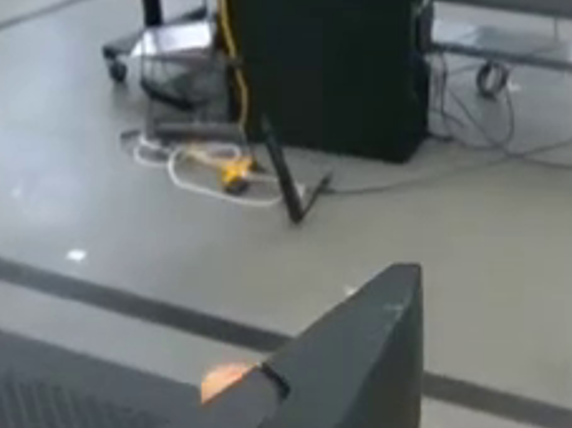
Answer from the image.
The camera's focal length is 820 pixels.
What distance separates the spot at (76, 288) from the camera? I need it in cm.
~210.9 centimetres

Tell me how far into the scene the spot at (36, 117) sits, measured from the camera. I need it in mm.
~2968 millimetres

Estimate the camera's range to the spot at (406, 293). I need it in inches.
~3.6 inches

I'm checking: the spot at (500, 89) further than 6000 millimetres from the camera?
no

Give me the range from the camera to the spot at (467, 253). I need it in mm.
~2102 millimetres

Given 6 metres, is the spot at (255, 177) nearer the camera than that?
yes

